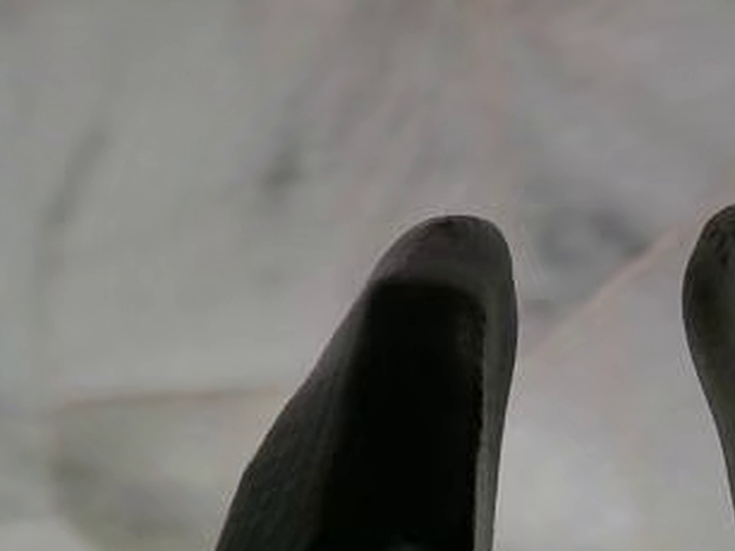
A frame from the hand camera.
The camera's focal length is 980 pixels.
The surface at (417, 41) lies at roughly 28 inches from the camera.
The photo places the surface at (456, 156) at a depth of 27 inches.
From the viewpoint of this photo, the surface at (245, 166) is 31 inches away.
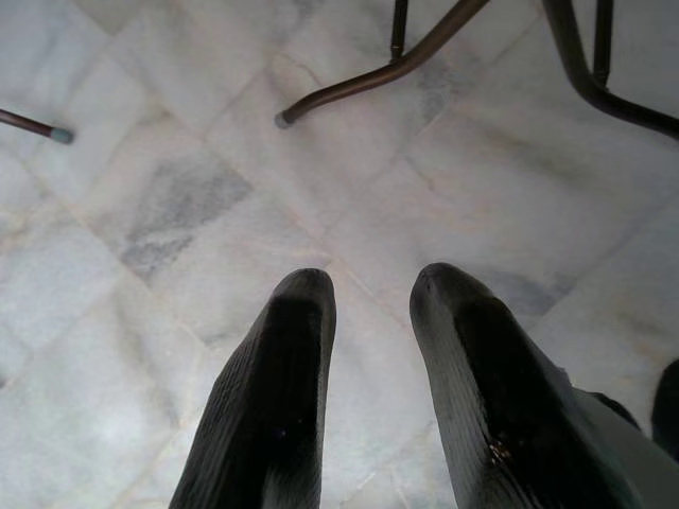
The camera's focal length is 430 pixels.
The surface at (591, 347) lies at roughly 24 inches from the camera.
The photo places the surface at (150, 151) at a depth of 31 inches.
From the viewpoint of this photo, the surface at (394, 316) is 26 inches away.
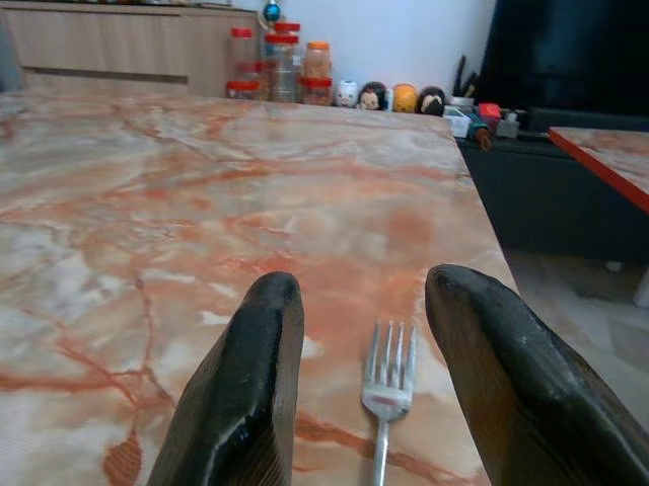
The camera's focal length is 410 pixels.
The surface at (470, 312) lies at roughly 3 inches from the camera.
The photo places the surface at (644, 145) at a depth of 27 inches.
From the viewpoint of this photo, the surface at (144, 394) is 8 inches away.
